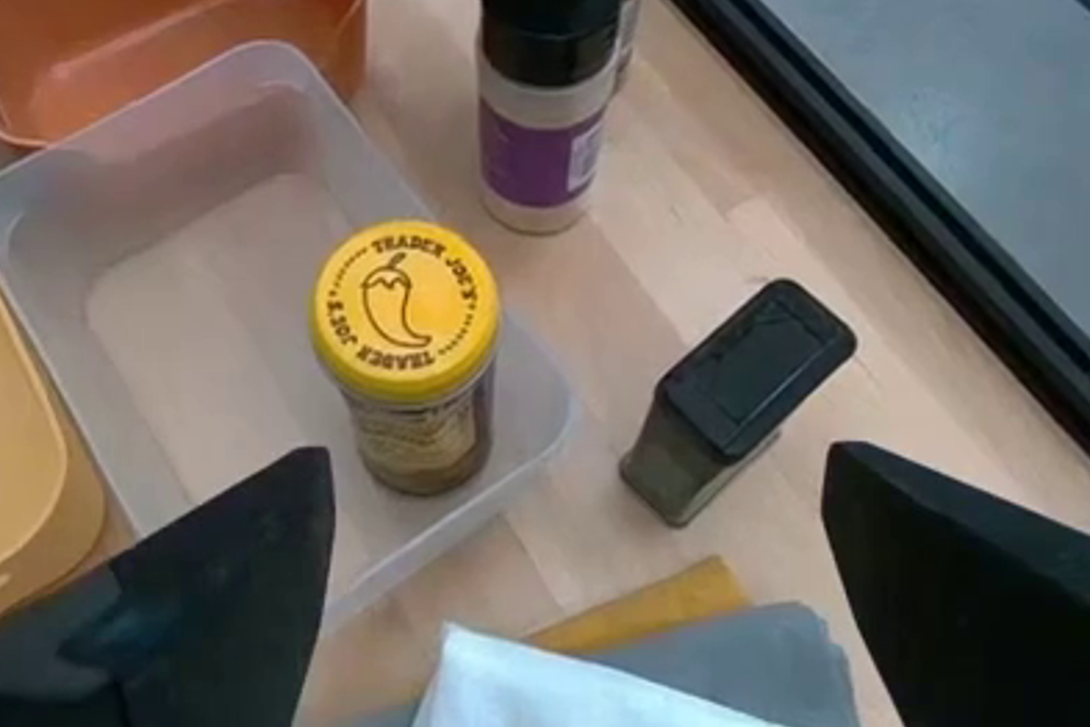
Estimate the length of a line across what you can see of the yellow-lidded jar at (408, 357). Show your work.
Actual span ≈ 4.5 cm
Endpoints: (317, 357), (495, 357)
Apparent span = 495 - 317 = 178 px
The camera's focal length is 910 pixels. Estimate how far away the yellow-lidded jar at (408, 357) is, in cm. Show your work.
Depth = focal length · actual span / apparent span = 910 · 4.5 / 178 = 23.0 cm
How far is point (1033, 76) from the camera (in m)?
1.495
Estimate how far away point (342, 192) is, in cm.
37.2
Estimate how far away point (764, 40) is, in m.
0.394
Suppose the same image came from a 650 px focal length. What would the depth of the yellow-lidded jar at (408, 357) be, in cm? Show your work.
Depth = focal length · actual span / apparent span = 650 · 4.5 / 178 = 16.4 cm
